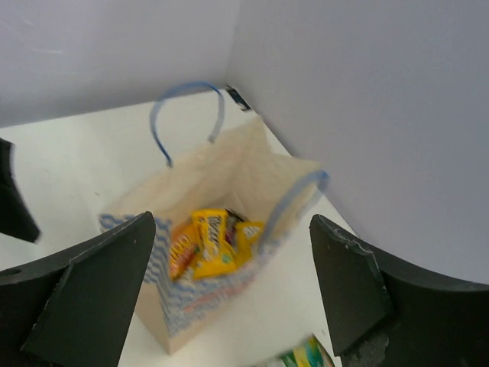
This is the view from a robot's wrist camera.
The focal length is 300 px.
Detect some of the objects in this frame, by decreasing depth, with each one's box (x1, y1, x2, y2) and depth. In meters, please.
small black object: [226, 86, 251, 112]; 0.925 m
paper bag: [99, 118, 328, 353]; 0.528 m
yellow snack bag: [235, 222, 264, 268]; 0.526 m
yellow snack bag: [170, 224, 198, 280]; 0.493 m
yellow snack bag: [192, 209, 236, 279]; 0.483 m

